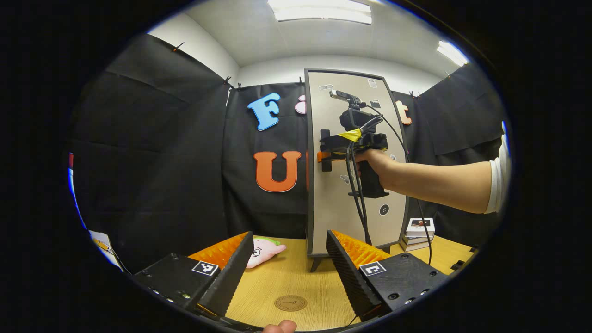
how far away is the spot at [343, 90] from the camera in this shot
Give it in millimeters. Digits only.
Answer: 498
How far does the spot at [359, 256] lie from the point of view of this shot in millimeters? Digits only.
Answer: 89
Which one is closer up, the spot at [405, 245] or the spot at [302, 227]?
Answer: spot at [405, 245]
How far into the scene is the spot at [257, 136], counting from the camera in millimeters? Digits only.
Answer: 1016
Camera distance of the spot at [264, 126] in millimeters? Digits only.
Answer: 1018
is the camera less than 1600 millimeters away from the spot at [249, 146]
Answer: yes
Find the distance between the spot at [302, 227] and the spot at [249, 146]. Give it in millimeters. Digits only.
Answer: 732
